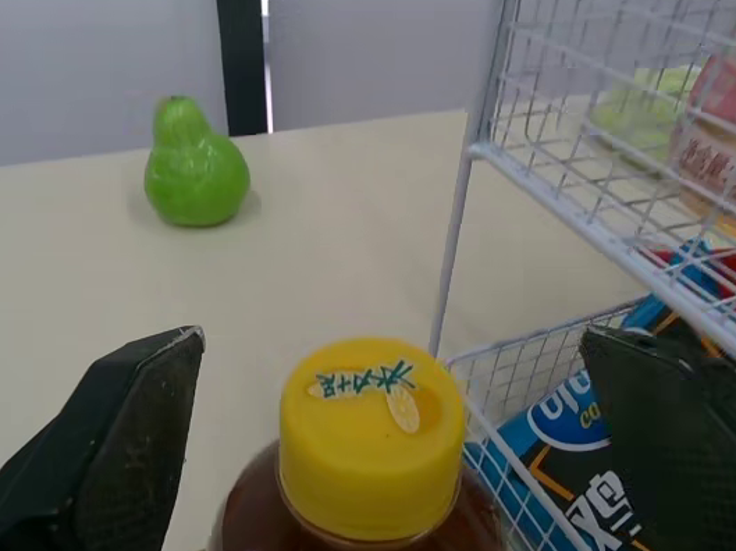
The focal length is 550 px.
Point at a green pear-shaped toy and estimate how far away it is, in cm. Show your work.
Location: (198, 173)
Edge pixels: (189, 224), (207, 119)
Apparent size = sqrt((207 - 189)^2 + (224 - 119)^2) = 107 px
Actual size ≈ 7.3 cm
Depth = focal length * actual size / apparent size = 550 * 7.3 / 107 = 37.5 cm
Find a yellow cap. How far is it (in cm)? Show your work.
Location: (370, 408)
Edge pixels: (368, 540), (375, 338)
Apparent size = sqrt((375 - 368)^2 + (540 - 338)^2) = 202 px
Actual size ≈ 3.0 cm
Depth = focal length * actual size / apparent size = 550 * 3.0 / 202 = 8.2 cm
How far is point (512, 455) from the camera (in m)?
0.193
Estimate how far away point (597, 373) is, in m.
0.095
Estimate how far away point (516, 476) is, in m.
0.197
